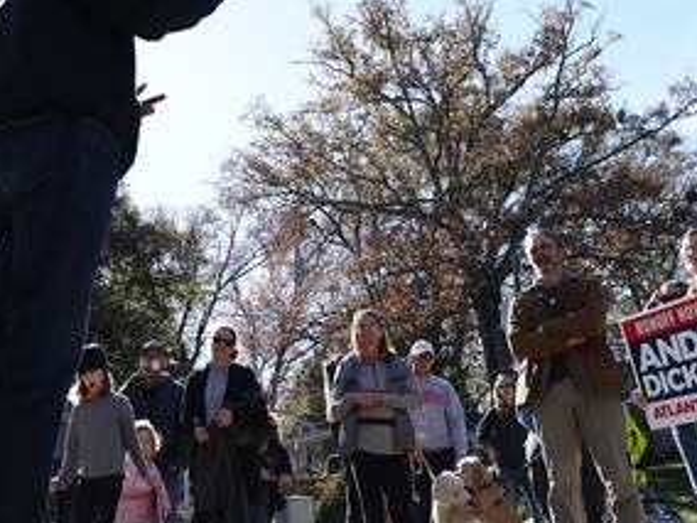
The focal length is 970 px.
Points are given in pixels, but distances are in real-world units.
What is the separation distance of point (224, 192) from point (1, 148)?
95.8 feet

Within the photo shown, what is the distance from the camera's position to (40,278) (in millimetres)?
2725

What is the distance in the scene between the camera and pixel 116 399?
764cm

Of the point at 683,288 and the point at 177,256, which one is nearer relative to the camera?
the point at 683,288

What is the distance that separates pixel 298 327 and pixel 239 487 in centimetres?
2965

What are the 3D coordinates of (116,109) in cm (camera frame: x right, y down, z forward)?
(-71, -47, 299)

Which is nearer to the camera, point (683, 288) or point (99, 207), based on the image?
point (99, 207)

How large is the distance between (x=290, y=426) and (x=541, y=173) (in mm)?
31137

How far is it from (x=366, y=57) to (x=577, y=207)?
8784 mm

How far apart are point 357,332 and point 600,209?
22.7 metres

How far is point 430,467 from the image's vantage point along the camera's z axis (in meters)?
9.58

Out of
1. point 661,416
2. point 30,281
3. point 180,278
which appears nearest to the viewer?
point 30,281

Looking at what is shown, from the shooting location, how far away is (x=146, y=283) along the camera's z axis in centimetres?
2606

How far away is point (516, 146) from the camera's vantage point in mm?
30045

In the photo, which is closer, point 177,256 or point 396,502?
point 396,502

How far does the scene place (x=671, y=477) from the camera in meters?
27.5

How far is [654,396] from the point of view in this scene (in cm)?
565

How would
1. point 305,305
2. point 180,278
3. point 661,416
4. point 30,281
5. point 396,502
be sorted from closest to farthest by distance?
point 30,281
point 661,416
point 396,502
point 180,278
point 305,305

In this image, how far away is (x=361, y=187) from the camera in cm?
3204

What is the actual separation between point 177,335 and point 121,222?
199 inches

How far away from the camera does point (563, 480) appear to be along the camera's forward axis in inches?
231

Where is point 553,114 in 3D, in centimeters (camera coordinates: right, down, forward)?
(648, -466, 3051)

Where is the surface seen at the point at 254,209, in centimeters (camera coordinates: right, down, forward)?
(-313, -172, 3240)
